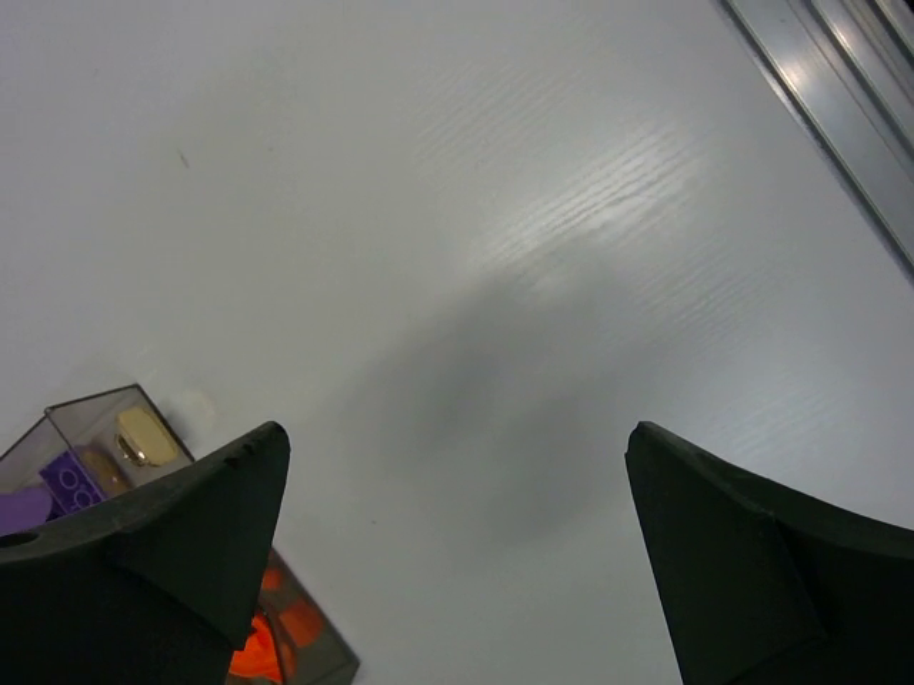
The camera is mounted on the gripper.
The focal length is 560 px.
Would the gripper have to move left or right to meet the purple brick at (x=74, y=491)?
Left.
Depth to the purple brick at (x=74, y=491), please. Round it.
35 cm.
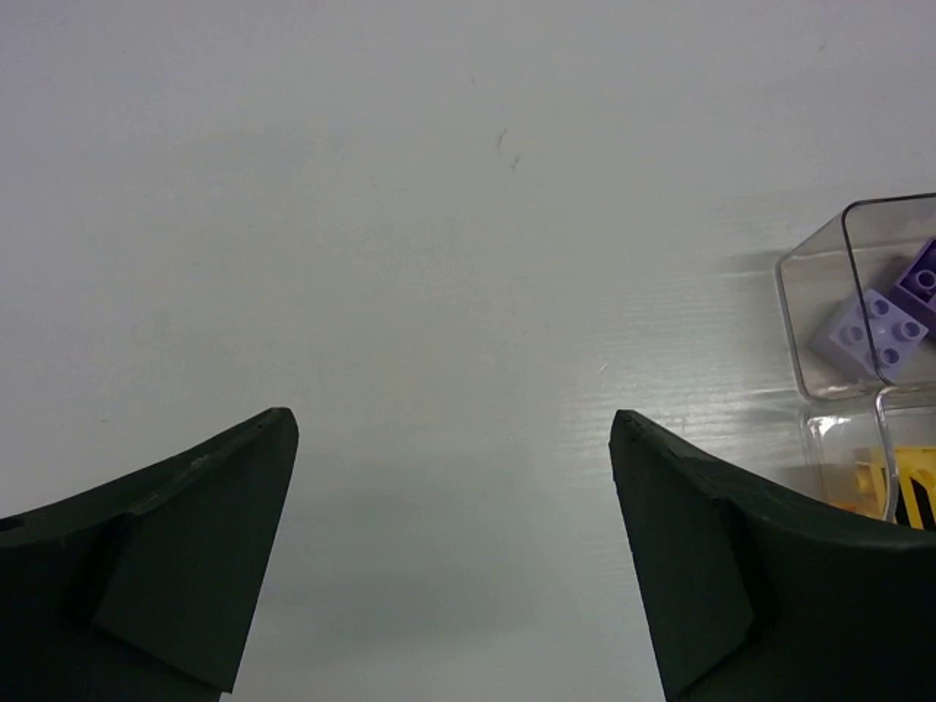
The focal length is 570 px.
Would the gripper have to move left or right to meet the purple brick at (x=840, y=342)?
Right.
Depth to the purple brick at (x=840, y=342), please. Round it.
26 cm.
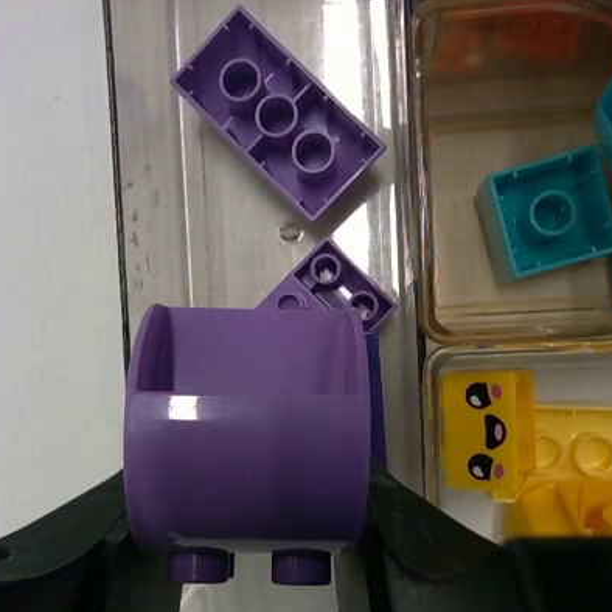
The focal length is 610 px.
Would the gripper have to move left or right to meet the yellow lego at (x=567, y=508)?
Right.
Depth to the dark purple lego at (x=243, y=81), please. Round it.
19 cm.
